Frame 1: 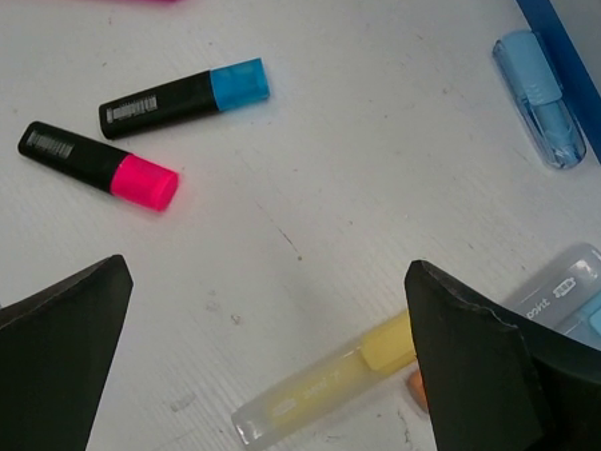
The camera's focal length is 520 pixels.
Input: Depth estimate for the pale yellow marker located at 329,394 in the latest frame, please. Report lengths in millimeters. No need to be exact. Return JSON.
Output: {"value_mm": 260}
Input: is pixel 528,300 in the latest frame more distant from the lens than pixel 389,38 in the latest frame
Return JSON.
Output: {"value": false}
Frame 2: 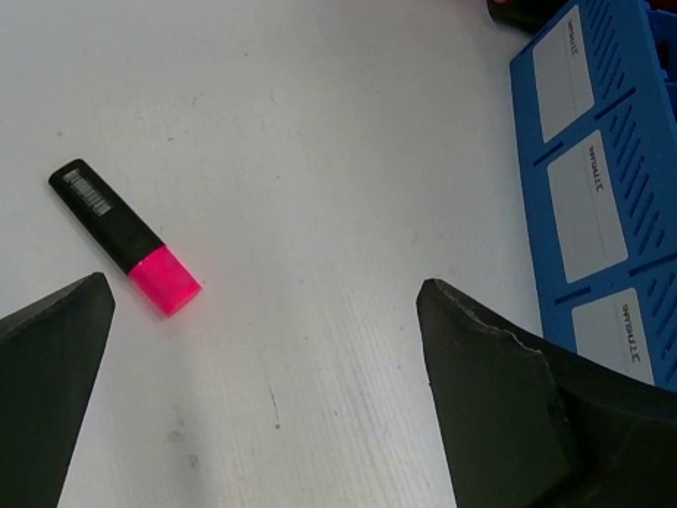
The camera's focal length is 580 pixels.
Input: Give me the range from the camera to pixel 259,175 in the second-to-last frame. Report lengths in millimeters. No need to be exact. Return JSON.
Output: {"value_mm": 306}
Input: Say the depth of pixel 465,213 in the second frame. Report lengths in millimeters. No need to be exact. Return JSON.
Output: {"value_mm": 411}
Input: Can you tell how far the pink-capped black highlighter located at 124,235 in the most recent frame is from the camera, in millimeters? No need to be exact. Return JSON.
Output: {"value_mm": 306}
